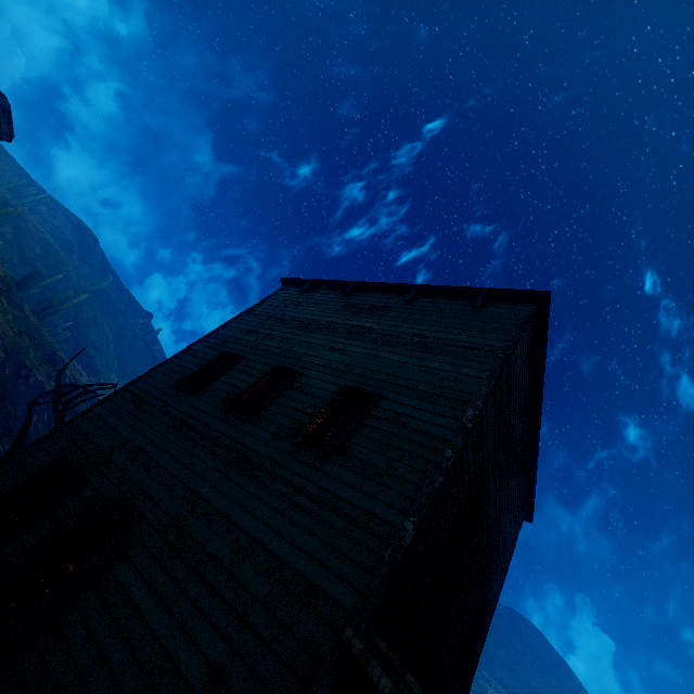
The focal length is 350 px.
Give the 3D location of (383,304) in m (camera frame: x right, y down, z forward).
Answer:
(0.97, -1.15, 9.31)

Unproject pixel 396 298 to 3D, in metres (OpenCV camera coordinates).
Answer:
(1.33, -1.30, 9.38)

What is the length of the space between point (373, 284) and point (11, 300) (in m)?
31.7

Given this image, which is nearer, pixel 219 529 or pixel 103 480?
pixel 219 529

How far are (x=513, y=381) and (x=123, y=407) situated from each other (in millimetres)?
8577

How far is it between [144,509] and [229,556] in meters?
1.88

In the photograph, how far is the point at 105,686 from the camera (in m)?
3.47

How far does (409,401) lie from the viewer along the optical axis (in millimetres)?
5898

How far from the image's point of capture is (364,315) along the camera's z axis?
9.02m

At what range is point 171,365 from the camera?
9.14 m

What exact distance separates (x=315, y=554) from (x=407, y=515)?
118 cm

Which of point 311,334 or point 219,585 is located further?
point 311,334

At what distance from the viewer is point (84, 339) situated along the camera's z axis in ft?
173

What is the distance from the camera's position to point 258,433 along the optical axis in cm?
612

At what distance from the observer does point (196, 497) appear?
524 cm

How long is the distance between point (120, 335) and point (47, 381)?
2107 inches

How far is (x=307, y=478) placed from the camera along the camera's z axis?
503cm

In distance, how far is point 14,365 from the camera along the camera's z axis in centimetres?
2283

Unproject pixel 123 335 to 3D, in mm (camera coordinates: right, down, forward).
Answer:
(-47672, -2424, 73875)

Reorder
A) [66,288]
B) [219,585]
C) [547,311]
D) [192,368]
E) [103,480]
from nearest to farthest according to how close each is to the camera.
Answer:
[219,585], [103,480], [547,311], [192,368], [66,288]

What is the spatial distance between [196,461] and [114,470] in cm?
165

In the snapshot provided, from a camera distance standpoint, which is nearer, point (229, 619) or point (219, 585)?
point (229, 619)

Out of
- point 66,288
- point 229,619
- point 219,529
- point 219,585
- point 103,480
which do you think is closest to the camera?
point 229,619
